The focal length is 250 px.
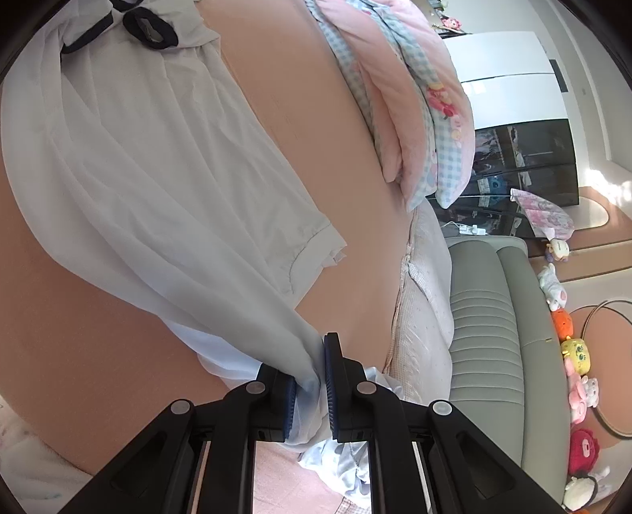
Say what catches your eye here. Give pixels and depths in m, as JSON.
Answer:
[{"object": "bed", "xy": [307, 129], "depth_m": 0.357}, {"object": "white shirt", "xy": [163, 173], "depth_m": 0.150}]

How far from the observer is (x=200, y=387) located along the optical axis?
14.9cm

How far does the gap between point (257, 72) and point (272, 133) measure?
0.386 ft

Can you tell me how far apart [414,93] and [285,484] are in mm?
809

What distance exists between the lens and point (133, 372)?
107 millimetres

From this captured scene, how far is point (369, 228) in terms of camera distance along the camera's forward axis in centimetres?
48.2

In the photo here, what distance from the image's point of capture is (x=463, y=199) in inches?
63.04

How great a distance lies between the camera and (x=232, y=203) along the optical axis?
0.657ft

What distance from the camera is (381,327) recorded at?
1.488 ft

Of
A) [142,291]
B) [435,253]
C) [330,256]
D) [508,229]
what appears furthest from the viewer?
[508,229]

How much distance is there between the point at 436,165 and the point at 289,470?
0.752m

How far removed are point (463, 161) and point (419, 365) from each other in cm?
56.9

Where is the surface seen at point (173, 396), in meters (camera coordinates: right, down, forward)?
(-0.098, 0.093, 0.128)

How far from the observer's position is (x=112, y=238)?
0.356ft

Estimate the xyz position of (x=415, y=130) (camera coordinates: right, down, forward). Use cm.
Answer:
(26.0, -33.7, 55.3)

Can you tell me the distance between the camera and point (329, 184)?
37.8 cm

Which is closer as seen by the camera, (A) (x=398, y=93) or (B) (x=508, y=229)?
(A) (x=398, y=93)

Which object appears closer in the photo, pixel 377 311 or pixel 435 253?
pixel 377 311
